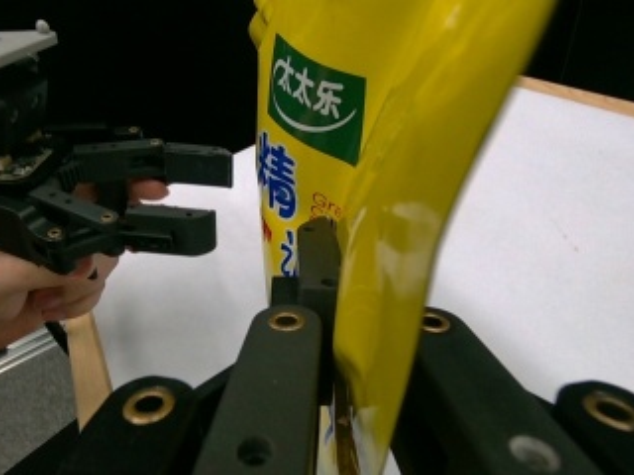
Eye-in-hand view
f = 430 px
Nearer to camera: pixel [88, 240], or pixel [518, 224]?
Pixel [88, 240].
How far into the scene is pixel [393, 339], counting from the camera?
~0.063 metres.
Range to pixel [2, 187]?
~0.188 metres.
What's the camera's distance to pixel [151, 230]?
~0.192 metres.
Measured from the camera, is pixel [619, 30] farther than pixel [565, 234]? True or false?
True.
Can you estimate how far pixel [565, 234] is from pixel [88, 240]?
~0.309 metres.
